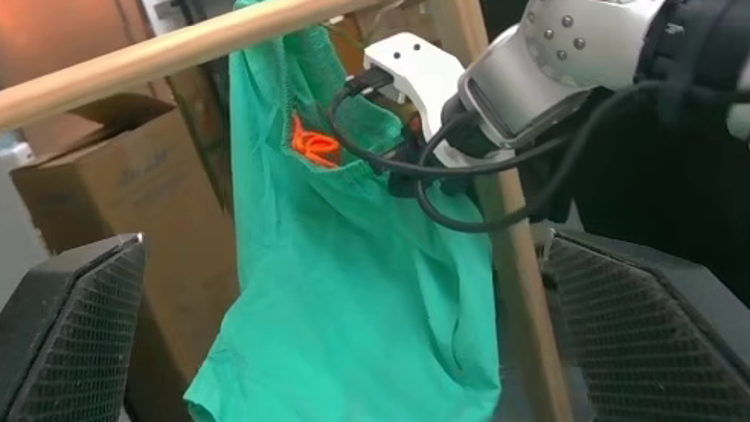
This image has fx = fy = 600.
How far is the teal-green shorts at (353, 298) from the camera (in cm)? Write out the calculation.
Actual size ≈ 20.1 cm
Edges: (239, 283), (496, 317)
Apparent size = √((496 - 239)² + (317 - 283)²) = 259 px
Distance = focal length · actual size / apparent size = 600 · 20.1 / 259 = 46.6 cm
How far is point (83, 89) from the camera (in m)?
0.386
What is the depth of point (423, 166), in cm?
37.5
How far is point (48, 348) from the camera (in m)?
0.069
